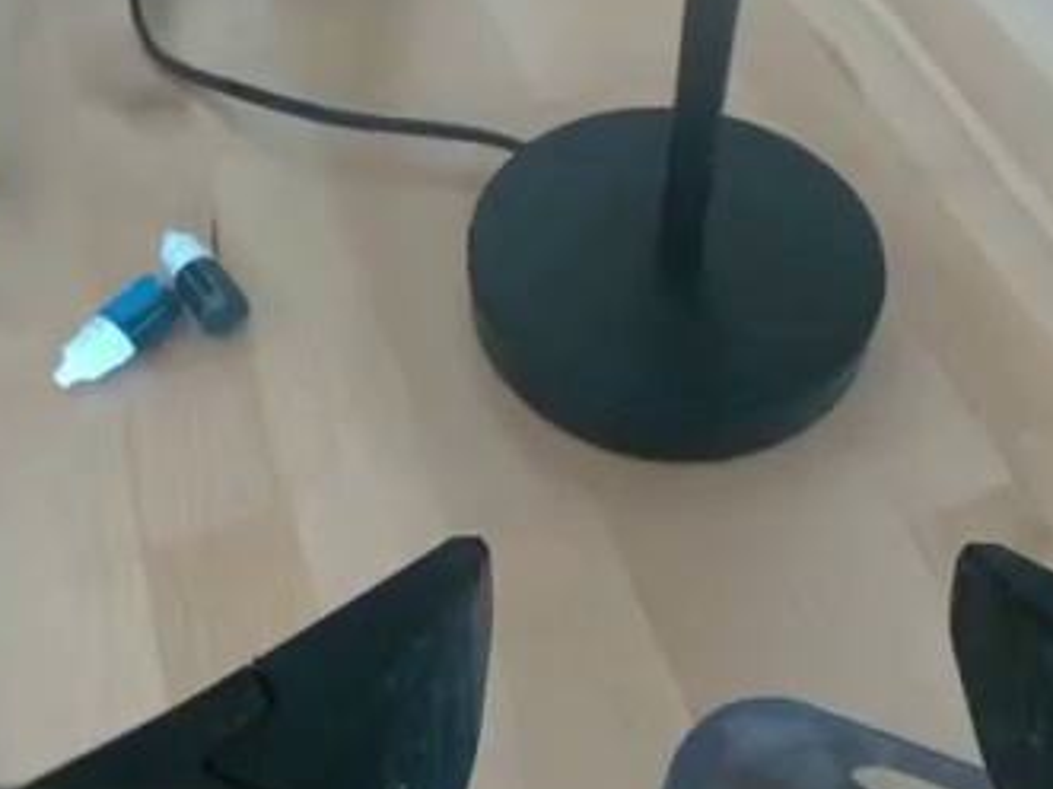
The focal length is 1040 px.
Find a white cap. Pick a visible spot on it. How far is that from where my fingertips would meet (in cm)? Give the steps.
Where the fingertips would meet: at (728, 609), depth: about 10.9 cm
White cap: at (97, 354), depth: about 34.9 cm
Forward = object depth - fingertip depth = 34.9 - 10.9 = 24.0 cm
Right of the fingertips: about -18.9 cm
Down from the fingertips: about -4.4 cm
Straight-line distance = sqrt(forward^2 + right^2 + down^2) = sqrt(24.0^2 + (-18.9)^2 + (-4.4)^2) = 30.9 cm
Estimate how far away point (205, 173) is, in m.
0.416
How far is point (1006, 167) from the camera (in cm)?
44.8
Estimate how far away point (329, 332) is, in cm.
37.5
